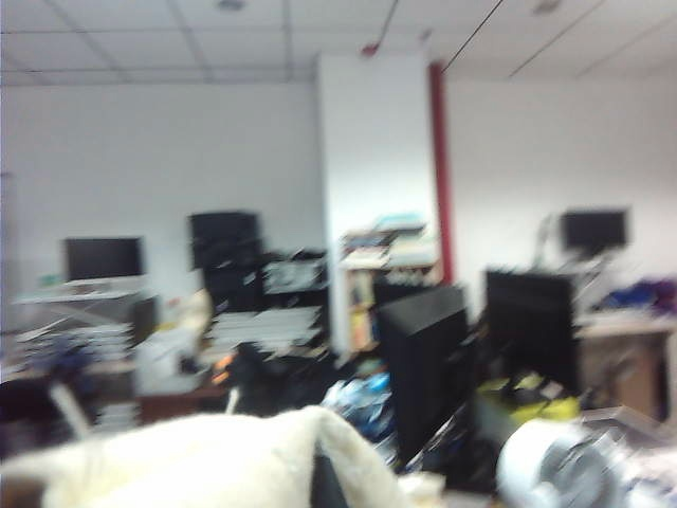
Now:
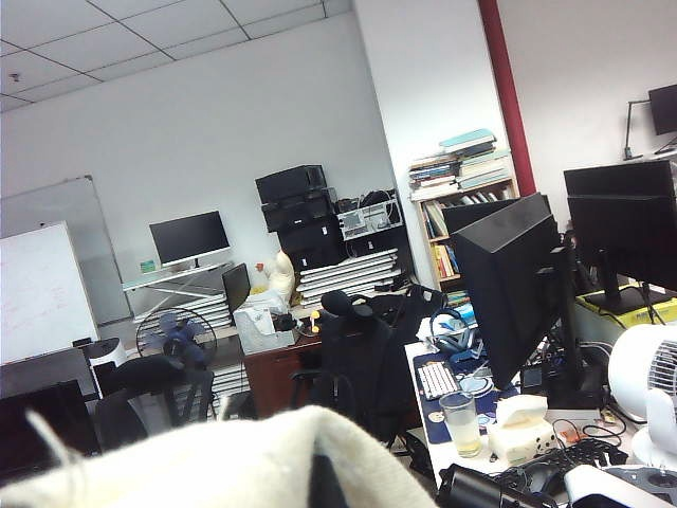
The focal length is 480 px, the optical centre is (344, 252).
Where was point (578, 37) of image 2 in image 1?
[510, 151]
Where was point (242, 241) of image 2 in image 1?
[161, 273]
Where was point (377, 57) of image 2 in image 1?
[332, 127]
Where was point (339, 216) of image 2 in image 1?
[266, 268]
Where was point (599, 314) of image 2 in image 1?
[496, 407]
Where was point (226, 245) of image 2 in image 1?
[143, 273]
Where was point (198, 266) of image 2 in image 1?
[105, 291]
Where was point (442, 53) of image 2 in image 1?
[392, 137]
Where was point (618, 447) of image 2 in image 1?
out of view
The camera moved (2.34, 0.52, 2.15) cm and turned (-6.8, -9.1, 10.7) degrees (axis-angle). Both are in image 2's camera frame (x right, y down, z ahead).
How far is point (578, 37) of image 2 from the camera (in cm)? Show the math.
Same point in image 1: (510, 151)
Lens distortion: small
Without the rotation = (510, 151) rotated by (6.8, 9.1, -10.7) degrees = (579, 40)
Disparity in y = 40 − 37 = 3 px, too small to triangulate
Estimated depth ≈ 370.8 cm
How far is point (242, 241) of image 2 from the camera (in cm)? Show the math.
Same point in image 1: (161, 273)
Lens distortion: small
Without the rotation = (161, 273) rotated by (6.8, 9.1, -10.7) degrees = (245, 242)
Disparity in x = 245 − 242 = 3 px, too small to triangulate
Estimated depth ≈ 391.2 cm
